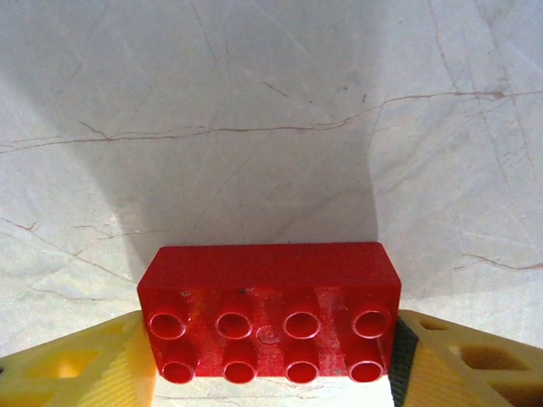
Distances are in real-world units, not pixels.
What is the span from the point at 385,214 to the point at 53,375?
0.285 feet

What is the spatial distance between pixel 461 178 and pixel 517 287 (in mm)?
43

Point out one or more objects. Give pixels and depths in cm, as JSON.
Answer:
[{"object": "red brick", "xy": [267, 297], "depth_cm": 7.9}, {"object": "desk", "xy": [254, 110], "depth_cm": 8.1}]

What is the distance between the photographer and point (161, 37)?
7.5cm

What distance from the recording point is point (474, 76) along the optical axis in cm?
7.6

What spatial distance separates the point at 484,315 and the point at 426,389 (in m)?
0.051

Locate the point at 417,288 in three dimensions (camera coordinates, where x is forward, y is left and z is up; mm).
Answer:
(101, -46, -26)

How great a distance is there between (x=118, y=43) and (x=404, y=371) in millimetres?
102

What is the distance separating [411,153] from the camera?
0.276 feet

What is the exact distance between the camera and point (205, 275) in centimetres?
8.4

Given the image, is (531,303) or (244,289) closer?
(244,289)

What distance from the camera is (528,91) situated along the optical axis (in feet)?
0.254

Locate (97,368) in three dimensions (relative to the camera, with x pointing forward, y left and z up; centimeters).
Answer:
(6.3, 3.2, -3.1)

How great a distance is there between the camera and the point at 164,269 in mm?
87

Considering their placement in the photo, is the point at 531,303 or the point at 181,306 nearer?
the point at 181,306

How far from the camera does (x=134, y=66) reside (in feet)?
0.255

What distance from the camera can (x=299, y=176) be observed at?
0.088m
